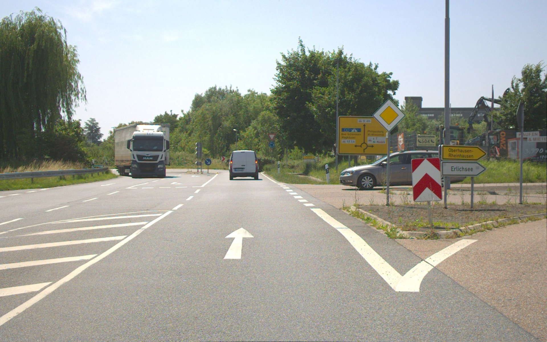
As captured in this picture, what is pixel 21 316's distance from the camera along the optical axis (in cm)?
930

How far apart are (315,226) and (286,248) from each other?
168 inches

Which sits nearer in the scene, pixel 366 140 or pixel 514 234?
pixel 514 234

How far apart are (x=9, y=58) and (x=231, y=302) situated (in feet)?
227

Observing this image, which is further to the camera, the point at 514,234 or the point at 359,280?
the point at 514,234

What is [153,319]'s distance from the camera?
9.22 m

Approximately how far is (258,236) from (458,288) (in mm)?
6769

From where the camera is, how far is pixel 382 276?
12.0 metres

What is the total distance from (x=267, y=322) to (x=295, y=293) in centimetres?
167

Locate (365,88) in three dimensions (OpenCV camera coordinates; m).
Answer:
(6.75, -5.65, 70.17)

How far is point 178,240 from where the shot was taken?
55.3ft

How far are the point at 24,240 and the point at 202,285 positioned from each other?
683cm

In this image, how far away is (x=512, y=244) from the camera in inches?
614

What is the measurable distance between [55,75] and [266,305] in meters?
71.7

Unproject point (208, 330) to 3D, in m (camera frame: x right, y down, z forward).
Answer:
(-0.56, 1.43, 8.62)

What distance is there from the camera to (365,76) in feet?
233

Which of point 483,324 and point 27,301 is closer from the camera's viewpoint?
point 483,324

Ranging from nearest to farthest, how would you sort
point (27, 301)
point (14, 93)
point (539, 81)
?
point (27, 301) → point (539, 81) → point (14, 93)

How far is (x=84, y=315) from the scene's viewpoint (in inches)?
367

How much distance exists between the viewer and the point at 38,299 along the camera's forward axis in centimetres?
1035

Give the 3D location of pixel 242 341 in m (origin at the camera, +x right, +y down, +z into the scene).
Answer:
(-0.24, 1.42, 8.07)

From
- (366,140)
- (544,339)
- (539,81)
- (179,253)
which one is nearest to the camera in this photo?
(544,339)

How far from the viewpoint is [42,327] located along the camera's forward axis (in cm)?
869
